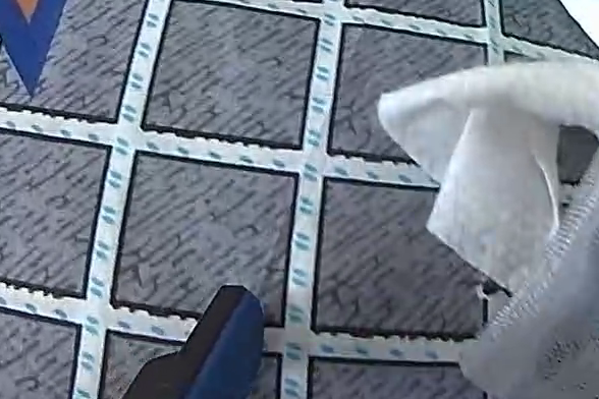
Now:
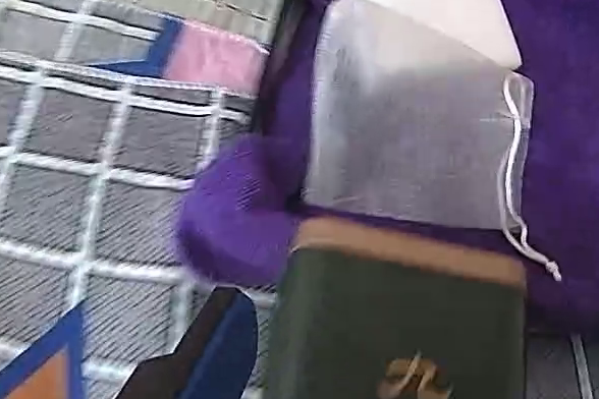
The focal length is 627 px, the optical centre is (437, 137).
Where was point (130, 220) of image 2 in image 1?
out of view
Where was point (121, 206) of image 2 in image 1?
out of view
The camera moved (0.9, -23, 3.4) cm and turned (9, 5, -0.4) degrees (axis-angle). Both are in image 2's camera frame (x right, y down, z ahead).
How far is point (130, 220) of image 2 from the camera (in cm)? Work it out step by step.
Match in image 1: out of view, so can't triangulate
Depth by eye ≈ 22.4 cm
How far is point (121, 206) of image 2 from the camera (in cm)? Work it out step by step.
Match in image 1: out of view, so can't triangulate
Depth by eye ≈ 22.6 cm
